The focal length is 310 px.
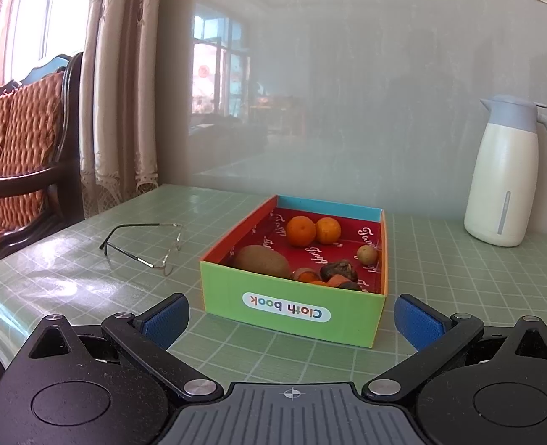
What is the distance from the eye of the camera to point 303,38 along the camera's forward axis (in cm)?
59.5

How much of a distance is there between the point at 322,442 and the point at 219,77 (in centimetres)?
76.4

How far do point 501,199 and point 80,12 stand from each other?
1478mm

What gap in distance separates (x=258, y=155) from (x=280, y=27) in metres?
0.303

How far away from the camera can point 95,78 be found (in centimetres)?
61.5

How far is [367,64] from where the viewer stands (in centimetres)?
56.9

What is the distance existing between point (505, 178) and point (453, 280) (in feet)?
0.738

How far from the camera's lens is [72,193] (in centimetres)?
75.6

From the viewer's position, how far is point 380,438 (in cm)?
4.5

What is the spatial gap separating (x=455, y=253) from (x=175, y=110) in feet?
2.355

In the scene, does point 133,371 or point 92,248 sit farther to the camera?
point 92,248

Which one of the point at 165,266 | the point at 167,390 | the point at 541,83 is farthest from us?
the point at 541,83

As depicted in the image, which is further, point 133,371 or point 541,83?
point 541,83

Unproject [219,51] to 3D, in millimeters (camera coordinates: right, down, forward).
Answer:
(-133, -407, 669)

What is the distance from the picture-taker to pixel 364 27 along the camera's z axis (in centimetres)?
54.4

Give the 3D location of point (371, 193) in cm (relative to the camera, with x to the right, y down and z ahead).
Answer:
(20.9, -6.3, 65.1)

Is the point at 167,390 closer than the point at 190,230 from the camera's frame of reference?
Yes

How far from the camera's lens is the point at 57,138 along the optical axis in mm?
729

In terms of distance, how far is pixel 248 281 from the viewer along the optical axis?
26.7 centimetres

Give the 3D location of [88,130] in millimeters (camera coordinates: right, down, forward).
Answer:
(-462, -226, 661)

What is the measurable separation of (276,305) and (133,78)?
70.3 centimetres

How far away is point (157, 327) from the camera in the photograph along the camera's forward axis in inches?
4.09

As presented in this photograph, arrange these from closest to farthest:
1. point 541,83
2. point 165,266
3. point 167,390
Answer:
point 167,390 → point 165,266 → point 541,83
